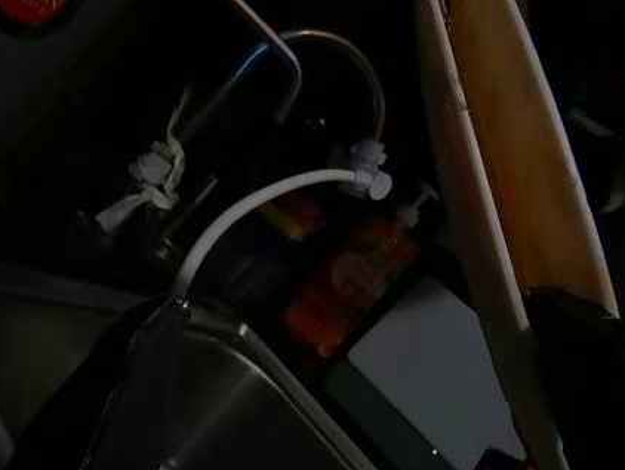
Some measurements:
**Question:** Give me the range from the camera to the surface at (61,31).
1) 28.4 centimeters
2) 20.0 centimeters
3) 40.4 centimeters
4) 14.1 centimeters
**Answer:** 1

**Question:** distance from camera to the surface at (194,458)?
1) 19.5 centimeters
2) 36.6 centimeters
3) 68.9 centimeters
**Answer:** 3

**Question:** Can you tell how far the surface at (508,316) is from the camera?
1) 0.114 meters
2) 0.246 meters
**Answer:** 1

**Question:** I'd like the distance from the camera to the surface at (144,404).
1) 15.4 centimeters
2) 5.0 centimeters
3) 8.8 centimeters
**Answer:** 3

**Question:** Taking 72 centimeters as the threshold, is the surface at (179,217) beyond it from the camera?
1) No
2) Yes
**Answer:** 1

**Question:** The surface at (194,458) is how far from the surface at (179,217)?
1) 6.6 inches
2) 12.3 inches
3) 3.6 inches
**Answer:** 2

